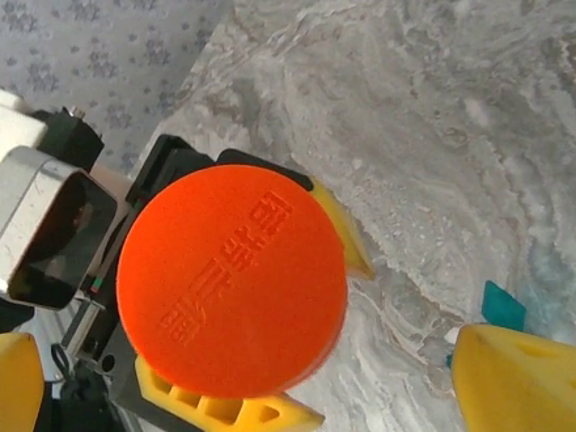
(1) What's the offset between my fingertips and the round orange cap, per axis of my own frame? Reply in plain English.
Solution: It's 0.003 m to the left, 0.004 m up and 0.015 m forward.
